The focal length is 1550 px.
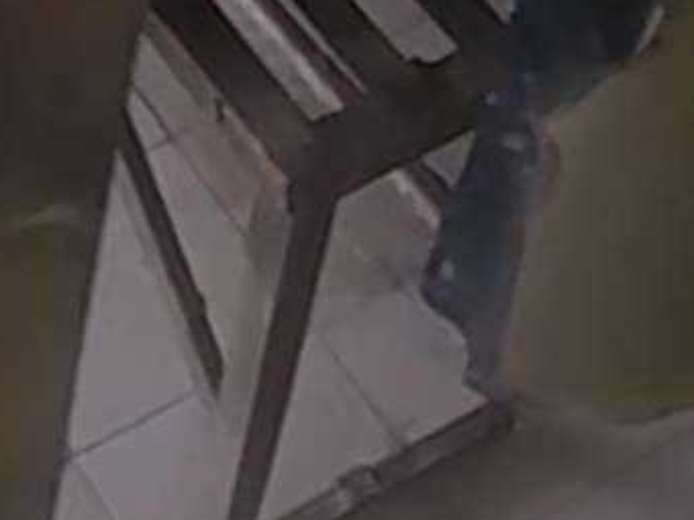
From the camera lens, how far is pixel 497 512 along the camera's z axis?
155.2 cm

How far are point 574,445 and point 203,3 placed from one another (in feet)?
2.48

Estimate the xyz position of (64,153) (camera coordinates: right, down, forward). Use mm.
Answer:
(-53, -20, 290)

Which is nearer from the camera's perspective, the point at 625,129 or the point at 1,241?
the point at 1,241

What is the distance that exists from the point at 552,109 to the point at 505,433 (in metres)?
0.89

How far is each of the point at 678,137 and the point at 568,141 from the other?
60mm

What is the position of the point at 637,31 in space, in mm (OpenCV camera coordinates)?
(130, -103, 718)

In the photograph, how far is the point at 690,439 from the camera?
5.270 ft

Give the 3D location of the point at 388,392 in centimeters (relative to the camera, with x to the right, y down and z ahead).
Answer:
(4.3, 13.7, 161.2)

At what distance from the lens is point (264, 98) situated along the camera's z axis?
0.98m

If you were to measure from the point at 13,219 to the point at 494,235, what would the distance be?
20.18 inches

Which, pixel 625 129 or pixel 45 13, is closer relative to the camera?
pixel 45 13

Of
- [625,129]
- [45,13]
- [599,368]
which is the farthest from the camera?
[599,368]

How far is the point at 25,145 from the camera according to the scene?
0.28 meters

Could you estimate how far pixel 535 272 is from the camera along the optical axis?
78.8cm

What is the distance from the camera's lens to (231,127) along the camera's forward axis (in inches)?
40.01

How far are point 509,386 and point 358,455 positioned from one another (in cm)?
81.1

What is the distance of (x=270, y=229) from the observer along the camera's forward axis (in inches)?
39.53

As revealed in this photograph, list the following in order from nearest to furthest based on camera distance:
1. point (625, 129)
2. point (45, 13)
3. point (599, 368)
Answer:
point (45, 13)
point (625, 129)
point (599, 368)

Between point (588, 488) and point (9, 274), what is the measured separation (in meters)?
1.34

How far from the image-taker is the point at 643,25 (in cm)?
71.5

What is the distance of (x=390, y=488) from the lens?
60.94 inches
